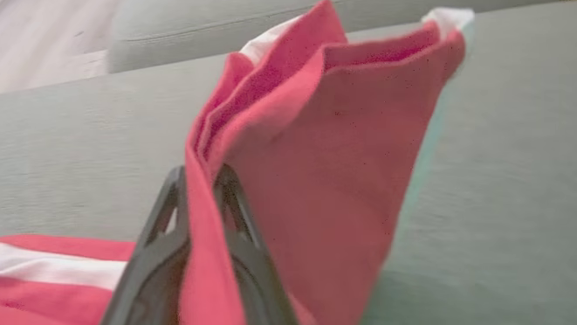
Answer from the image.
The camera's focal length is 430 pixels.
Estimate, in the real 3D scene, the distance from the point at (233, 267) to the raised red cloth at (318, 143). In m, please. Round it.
0.06 metres.

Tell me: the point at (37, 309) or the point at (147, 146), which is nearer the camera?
The point at (37, 309).

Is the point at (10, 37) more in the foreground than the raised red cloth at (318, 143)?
No.

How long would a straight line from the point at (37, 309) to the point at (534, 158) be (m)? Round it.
0.25 metres.

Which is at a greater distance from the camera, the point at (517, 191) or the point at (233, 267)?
The point at (517, 191).

